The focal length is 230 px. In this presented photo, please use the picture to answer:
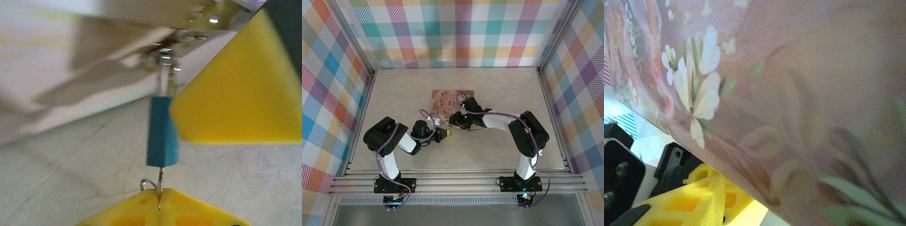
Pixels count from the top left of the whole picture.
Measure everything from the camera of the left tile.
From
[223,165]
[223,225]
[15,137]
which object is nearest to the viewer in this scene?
[223,225]

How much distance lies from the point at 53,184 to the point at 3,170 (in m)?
0.020

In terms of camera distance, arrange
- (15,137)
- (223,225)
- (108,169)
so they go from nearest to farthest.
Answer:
1. (223,225)
2. (15,137)
3. (108,169)

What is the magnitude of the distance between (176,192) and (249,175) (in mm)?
143

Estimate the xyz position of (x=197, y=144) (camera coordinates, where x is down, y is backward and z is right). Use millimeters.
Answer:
(25, -177, 37)

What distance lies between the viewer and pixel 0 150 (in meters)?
0.095

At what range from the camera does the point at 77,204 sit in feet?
0.334

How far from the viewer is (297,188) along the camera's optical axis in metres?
0.249

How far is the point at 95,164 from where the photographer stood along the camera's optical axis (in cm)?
11.7

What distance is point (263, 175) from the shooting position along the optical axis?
21.7cm

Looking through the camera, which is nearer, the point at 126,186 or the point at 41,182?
the point at 41,182

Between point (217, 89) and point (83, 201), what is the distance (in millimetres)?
81

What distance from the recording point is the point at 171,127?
0.085 m

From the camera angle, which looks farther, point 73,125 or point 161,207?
point 73,125

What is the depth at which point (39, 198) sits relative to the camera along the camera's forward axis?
0.309 feet

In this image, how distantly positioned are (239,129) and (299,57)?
0.072 feet

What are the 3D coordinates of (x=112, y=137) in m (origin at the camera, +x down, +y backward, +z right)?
(0.014, -0.132, -0.022)

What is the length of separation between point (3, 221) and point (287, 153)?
0.305 m

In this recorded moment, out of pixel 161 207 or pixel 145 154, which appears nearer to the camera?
pixel 161 207

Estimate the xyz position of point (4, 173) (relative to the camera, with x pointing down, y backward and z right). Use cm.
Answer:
(2.5, -9.1, -5.9)

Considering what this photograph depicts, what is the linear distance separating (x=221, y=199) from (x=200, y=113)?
0.395 ft

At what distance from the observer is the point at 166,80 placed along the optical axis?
87 millimetres

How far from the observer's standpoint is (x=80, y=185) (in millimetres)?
107
